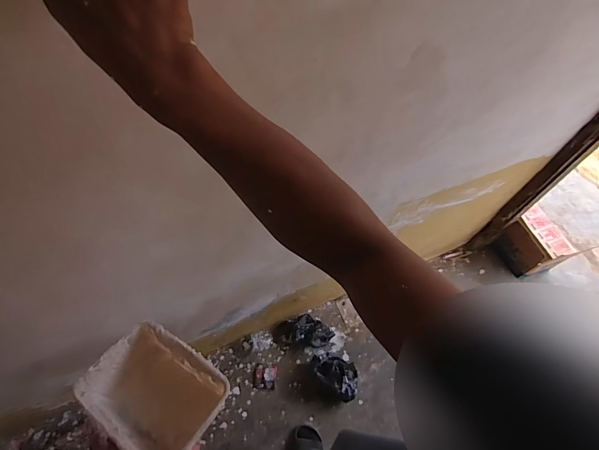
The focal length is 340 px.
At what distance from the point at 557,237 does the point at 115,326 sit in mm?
1800

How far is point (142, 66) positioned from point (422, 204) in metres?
0.927

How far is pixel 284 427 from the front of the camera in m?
1.259

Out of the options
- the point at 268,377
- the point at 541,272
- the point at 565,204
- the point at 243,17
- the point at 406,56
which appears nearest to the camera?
the point at 243,17

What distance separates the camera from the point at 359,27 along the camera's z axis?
445 mm

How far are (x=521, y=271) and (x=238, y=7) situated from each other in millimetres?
1699

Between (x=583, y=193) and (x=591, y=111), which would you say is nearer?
(x=591, y=111)

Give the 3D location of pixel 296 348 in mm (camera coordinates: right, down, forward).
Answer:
(-14, 503, 1388)

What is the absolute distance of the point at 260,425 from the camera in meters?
1.269

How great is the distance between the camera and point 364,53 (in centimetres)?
48.4

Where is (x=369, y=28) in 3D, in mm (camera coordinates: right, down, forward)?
(94, -261, 454)

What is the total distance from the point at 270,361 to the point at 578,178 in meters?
2.021

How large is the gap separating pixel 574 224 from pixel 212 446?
80.24 inches

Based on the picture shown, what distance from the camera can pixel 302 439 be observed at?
121.2cm

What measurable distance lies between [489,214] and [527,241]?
34.1cm

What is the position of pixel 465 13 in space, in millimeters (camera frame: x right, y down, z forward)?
(242, -308, 499)

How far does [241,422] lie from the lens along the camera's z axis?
4.171ft

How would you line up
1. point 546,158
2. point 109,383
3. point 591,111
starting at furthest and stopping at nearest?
point 546,158 → point 591,111 → point 109,383

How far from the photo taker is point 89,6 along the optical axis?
21.1 centimetres

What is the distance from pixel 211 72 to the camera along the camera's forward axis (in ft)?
0.845

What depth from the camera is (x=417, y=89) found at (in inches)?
23.33

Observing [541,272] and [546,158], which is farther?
[541,272]

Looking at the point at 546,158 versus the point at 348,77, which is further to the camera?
the point at 546,158
